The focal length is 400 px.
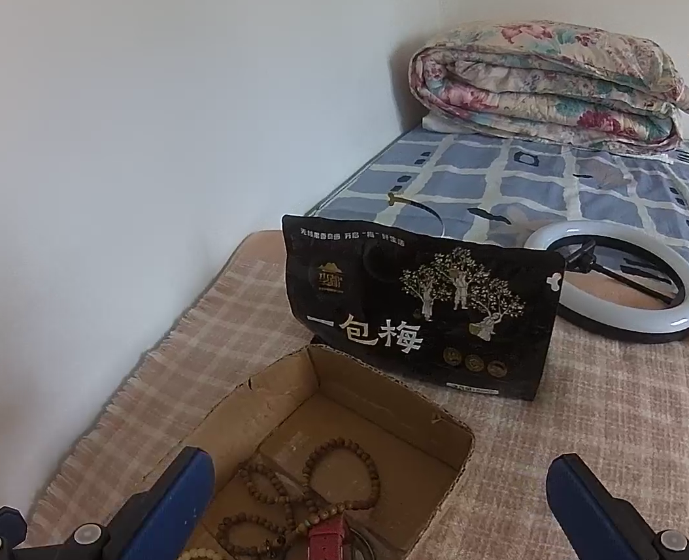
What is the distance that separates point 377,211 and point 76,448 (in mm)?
572

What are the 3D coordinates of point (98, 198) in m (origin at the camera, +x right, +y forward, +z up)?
(-0.269, 0.376, 0.096)

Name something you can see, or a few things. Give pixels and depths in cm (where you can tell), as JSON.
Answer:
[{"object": "ring light", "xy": [622, 285]}, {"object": "black snack bag", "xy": [420, 312], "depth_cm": 32.7}]

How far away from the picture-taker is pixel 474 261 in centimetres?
27.6

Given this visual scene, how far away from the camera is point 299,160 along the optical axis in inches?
27.53

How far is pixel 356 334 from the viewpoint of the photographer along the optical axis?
0.360 meters

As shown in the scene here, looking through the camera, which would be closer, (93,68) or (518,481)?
(518,481)

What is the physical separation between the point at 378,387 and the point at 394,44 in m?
0.974

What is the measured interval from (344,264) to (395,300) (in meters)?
0.053

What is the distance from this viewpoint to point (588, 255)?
0.461 m

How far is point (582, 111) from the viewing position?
820 millimetres

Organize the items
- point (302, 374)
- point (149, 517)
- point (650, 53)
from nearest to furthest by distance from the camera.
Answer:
point (149, 517) < point (302, 374) < point (650, 53)

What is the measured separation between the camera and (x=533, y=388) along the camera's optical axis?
0.297 m

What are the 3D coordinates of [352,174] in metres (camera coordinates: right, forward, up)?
(0.014, 0.872, 0.235)

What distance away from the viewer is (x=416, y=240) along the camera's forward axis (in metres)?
0.294

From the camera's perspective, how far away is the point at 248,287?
523mm

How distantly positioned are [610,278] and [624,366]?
6.19 inches

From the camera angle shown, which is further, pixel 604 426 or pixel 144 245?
pixel 144 245
